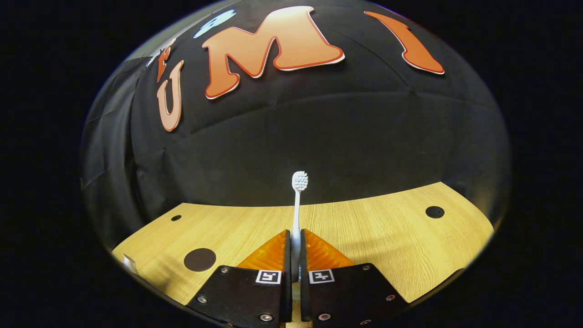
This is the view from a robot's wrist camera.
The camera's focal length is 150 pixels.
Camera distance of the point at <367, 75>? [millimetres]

213 millimetres

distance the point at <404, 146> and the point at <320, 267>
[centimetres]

34.1 centimetres

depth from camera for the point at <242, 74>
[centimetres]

26.3 centimetres

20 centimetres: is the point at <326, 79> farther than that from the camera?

yes

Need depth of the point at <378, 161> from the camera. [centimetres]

30.6 centimetres

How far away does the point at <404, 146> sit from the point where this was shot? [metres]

0.269 metres

